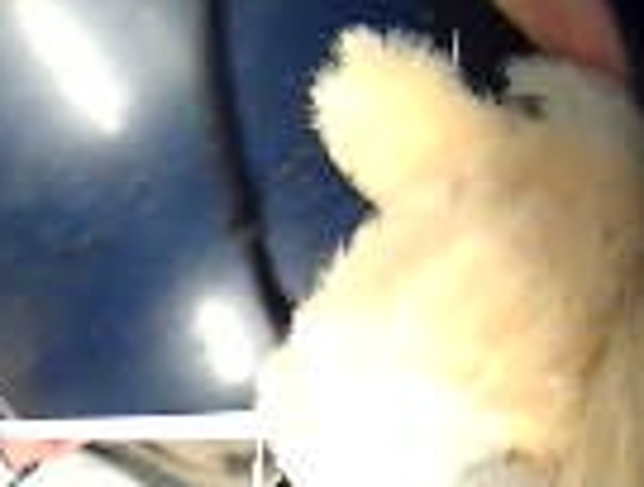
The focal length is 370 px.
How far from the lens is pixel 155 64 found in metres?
0.117

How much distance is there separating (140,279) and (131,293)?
0.035 ft

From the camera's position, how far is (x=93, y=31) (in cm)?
10.9

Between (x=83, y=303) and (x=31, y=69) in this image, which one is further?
(x=83, y=303)

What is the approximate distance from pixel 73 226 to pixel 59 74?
6.7cm

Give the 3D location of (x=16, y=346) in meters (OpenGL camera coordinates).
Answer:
(-0.184, -0.059, -0.172)

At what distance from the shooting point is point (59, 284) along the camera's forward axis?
0.152 m

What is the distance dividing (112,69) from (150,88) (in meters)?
0.015

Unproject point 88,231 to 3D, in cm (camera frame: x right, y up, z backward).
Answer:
(-9.7, 0.9, -14.2)

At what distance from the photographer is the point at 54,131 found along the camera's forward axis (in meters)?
0.121

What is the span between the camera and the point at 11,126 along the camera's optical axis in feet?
0.385

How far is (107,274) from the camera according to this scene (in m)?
0.152

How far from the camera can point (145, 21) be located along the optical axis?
111mm

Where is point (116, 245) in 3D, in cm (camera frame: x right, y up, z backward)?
(-8.4, 0.2, -14.5)

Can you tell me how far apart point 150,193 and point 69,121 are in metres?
0.043

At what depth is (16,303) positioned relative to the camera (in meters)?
0.156

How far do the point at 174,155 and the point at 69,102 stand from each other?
45 millimetres

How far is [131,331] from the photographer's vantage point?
6.58 inches

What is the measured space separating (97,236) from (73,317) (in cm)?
5.6
